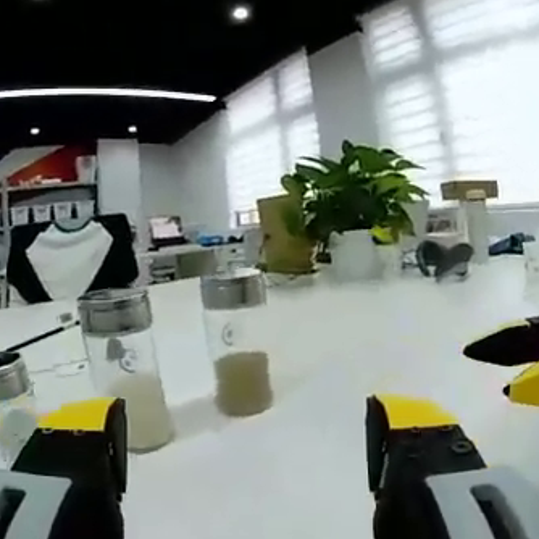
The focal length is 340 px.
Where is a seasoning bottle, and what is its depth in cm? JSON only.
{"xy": [233, 294], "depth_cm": 26.4}
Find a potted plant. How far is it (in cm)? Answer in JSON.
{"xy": [355, 197], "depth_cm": 79.9}
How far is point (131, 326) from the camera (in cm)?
21.5
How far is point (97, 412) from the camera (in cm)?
8.9
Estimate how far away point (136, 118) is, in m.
4.885
